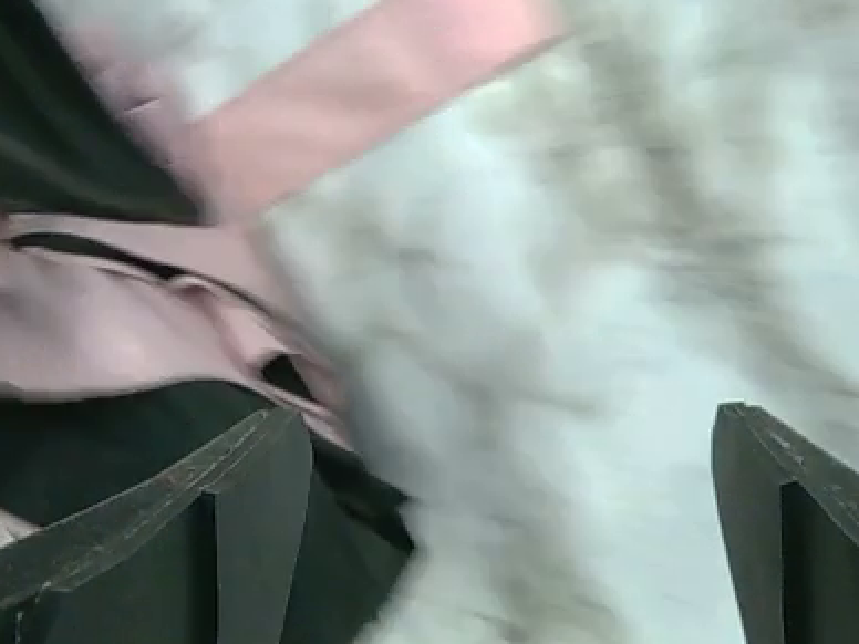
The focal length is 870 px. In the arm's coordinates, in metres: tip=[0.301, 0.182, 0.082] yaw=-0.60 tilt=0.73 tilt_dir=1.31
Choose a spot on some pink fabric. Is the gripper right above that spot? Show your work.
Pink fabric: pixel (56, 326)
Going straight down, the gripper lands at: (608, 335)
Offset right in the image ≈ -0.107 m
Offset up in the image ≈ 0.010 m
Image right, in the arm's axes = (cos(yaw), sin(yaw)) = (cos(-0.60), sin(-0.60)) = (0.825, -0.565)
Image up, in the arm's axes = (-sin(yaw), cos(yaw)) = (0.565, 0.825)
Move = offset right × image right + offset up × image up = -0.107 × (0.825, -0.565) + 0.010 × (0.565, 0.825) = (-0.083, 0.069) m
New position = tip + move = (0.301, 0.182) + (-0.083, 0.069) = (0.218, 0.251) m
Length of the move = √((-0.083)² + 0.069²) = 0.108 m
Lined up (within 0.02 m)? 0.108 ≥ 0.02, so no
